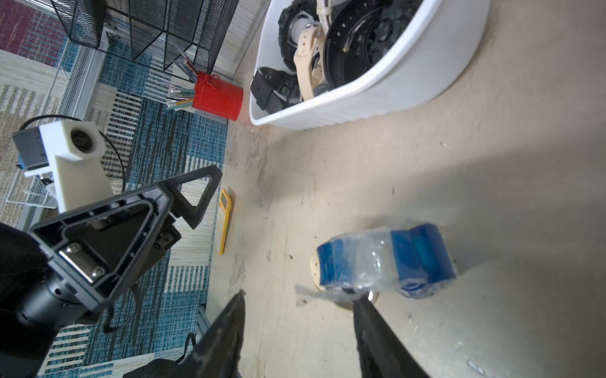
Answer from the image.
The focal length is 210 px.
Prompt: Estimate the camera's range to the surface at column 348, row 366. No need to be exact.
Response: Approx. 174 mm.

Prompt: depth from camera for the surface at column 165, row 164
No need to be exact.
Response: Approx. 668 mm.

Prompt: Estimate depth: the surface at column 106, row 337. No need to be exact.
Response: Approx. 546 mm.

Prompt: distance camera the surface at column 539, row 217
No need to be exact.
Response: Approx. 99 mm.

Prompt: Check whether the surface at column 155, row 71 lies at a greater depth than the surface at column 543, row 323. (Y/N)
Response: Y.

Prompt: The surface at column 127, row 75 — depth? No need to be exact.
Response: Approx. 644 mm.

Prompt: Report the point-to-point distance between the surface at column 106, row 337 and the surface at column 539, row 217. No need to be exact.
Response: Approx. 832 mm.

